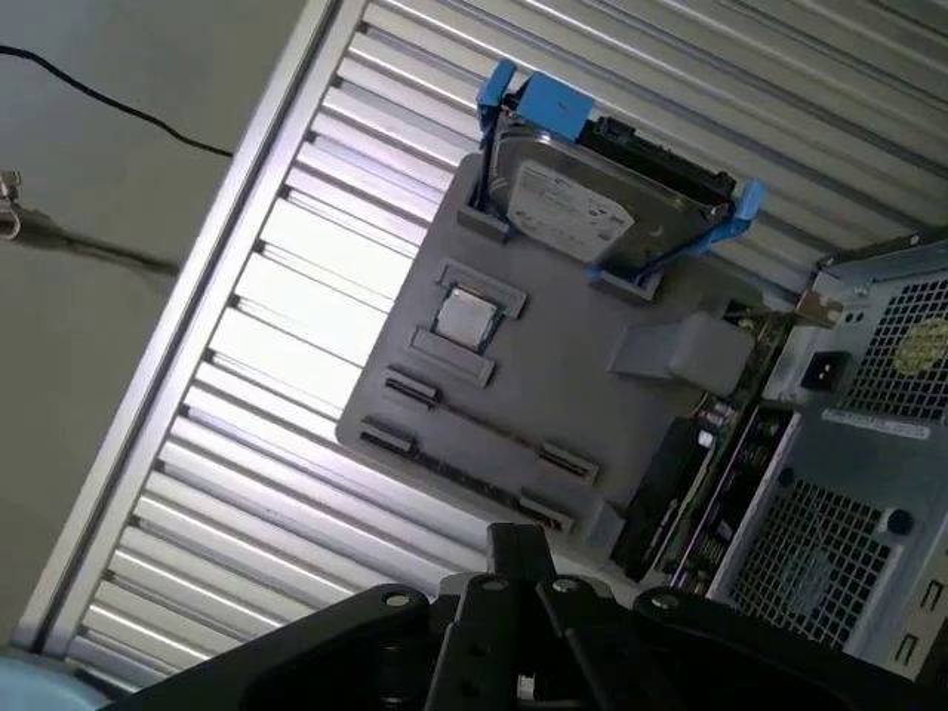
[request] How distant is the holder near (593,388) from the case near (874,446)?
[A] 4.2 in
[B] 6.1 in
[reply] B
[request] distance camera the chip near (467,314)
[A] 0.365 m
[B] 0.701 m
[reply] A
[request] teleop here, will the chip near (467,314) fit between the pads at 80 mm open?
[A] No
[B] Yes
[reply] B
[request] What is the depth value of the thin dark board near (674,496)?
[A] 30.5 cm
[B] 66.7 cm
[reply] A
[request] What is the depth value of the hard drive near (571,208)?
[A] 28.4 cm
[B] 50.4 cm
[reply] A
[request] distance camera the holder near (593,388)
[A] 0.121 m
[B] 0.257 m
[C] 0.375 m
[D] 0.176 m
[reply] C
